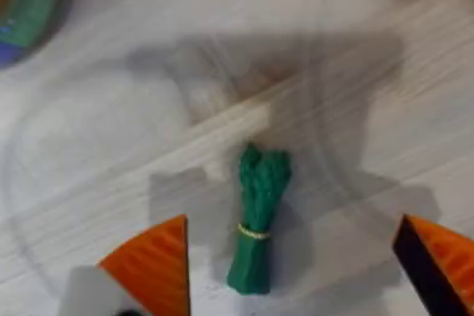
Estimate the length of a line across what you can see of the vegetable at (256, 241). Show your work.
Physical size ~ 9.3 cm
Edges: (251, 294), (267, 150)
Size in the image = sqrt((267 - 251)**2 + (294 - 150)**2) = 145 px
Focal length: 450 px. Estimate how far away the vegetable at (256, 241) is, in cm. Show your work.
Distance from the camera = focal length * physical size / size in the image = 450 * 9.3 / 145 = 28.9 cm
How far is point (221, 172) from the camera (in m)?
0.297
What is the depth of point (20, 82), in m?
0.301
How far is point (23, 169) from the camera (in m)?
0.313
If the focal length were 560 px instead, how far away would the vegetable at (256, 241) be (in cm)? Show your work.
Distance from the camera = focal length * physical size / size in the image = 560 * 9.3 / 145 = 35.9 cm
